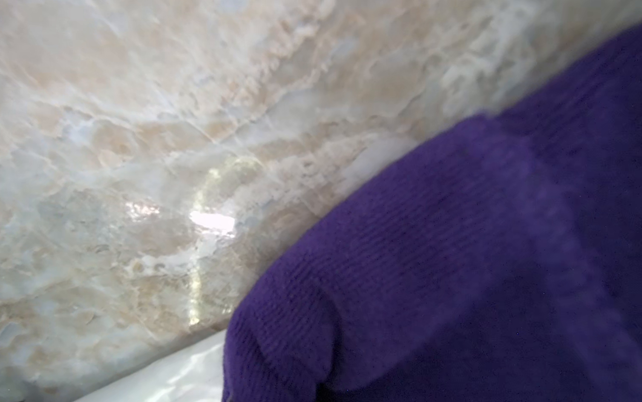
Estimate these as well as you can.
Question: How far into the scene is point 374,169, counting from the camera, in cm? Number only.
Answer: 8

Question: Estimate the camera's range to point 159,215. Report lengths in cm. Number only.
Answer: 8

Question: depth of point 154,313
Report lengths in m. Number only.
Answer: 0.09

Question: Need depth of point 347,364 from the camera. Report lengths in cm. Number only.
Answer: 8

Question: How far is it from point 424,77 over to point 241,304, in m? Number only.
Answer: 0.07

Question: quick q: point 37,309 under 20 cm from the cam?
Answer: yes

